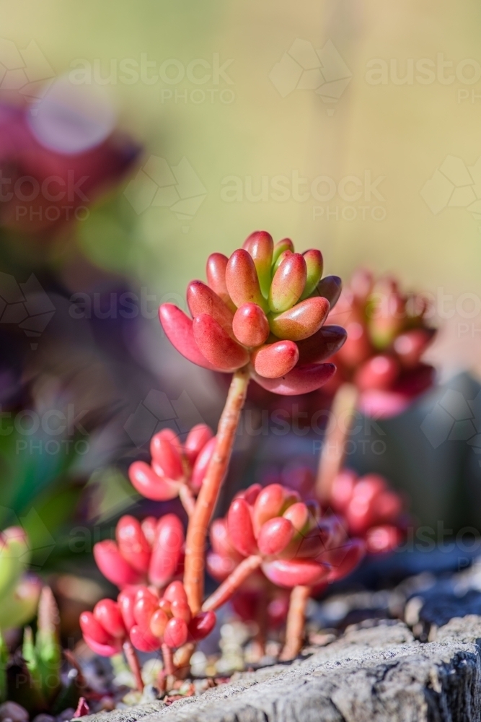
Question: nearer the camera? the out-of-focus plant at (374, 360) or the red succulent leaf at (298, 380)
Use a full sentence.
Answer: Of the red succulent leaf at (298, 380) and the out-of-focus plant at (374, 360), the one nearer the lens is the red succulent leaf.

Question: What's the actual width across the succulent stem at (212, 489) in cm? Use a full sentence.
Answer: The real width of the succulent stem at (212, 489) is roughly 0.3 centimeters.

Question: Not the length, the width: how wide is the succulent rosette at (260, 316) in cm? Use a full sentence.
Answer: The real width of the succulent rosette at (260, 316) is roughly 3.3 centimeters.

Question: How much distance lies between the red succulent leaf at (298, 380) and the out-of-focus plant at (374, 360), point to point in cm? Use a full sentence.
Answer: Between the red succulent leaf at (298, 380) and the out-of-focus plant at (374, 360), the distance is 5.9 centimeters.

